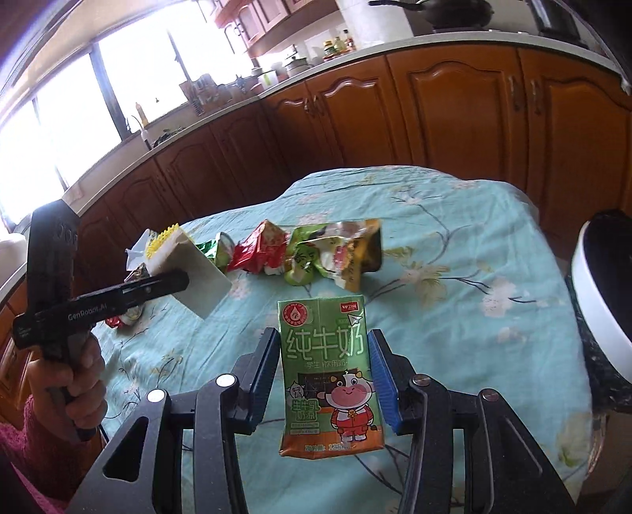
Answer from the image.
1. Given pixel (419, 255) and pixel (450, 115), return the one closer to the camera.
Pixel (419, 255)
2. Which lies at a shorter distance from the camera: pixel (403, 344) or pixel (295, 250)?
Pixel (403, 344)
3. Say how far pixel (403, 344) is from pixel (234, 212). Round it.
0.47 meters
